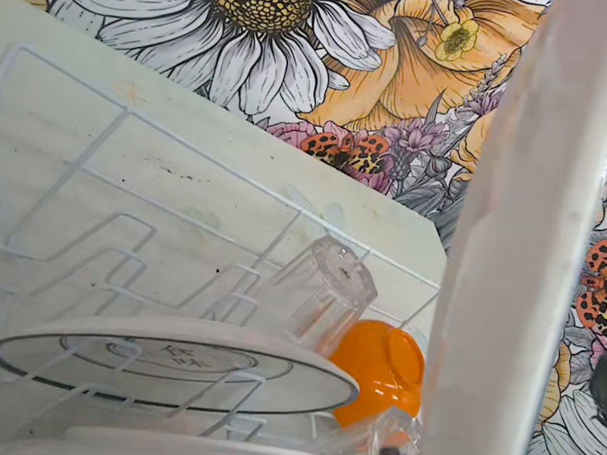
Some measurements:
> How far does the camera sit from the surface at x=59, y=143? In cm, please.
44.7
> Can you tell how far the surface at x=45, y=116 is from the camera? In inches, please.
17.7
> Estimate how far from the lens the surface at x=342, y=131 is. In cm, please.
73.3
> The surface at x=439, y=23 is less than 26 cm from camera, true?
No
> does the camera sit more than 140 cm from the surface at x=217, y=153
No
